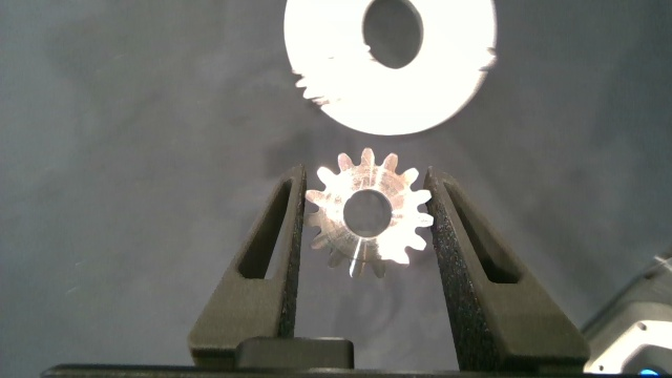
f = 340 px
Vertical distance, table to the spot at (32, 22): 0.000 m
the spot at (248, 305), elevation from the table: 0.174 m
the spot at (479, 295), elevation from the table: 0.175 m
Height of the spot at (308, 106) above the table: 0.000 m
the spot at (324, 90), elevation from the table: 0.030 m
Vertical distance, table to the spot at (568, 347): 0.188 m
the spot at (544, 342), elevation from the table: 0.187 m
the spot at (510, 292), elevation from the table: 0.177 m
